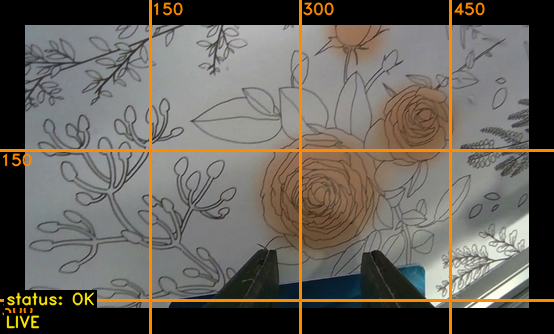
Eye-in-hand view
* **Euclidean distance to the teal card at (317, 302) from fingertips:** 0.016m
